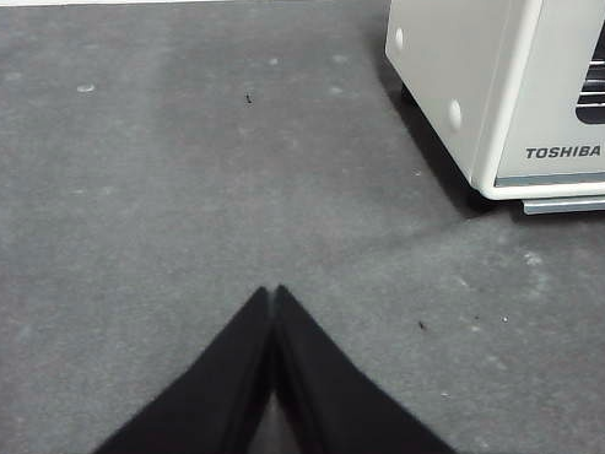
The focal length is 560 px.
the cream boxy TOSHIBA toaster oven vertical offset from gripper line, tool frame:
up: 3.7 cm
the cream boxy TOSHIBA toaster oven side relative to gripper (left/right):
right
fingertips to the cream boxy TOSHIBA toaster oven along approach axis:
15.8 cm
